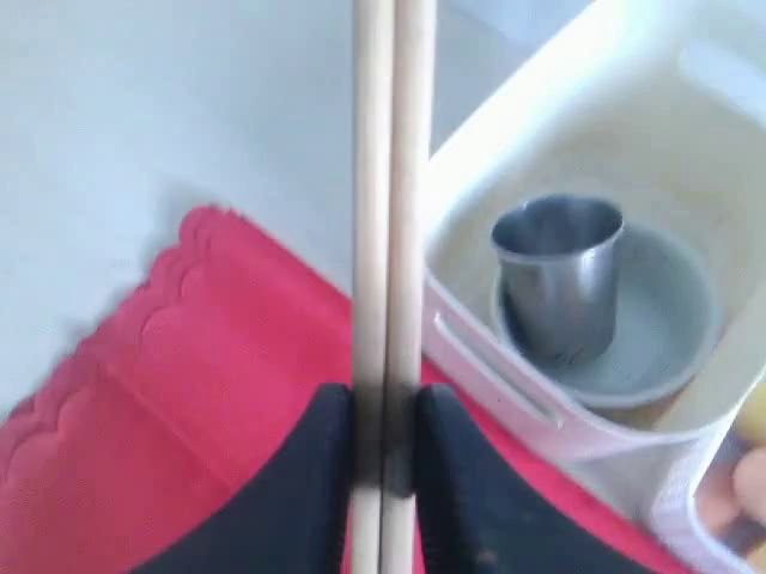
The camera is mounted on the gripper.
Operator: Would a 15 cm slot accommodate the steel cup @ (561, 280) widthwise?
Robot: yes
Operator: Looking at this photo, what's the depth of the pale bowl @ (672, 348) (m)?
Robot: 0.367 m
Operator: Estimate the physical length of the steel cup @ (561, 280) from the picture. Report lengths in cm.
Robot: 10.5 cm
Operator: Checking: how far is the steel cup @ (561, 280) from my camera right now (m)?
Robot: 0.333 m
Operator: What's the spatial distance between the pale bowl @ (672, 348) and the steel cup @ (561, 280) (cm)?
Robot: 9.5 cm
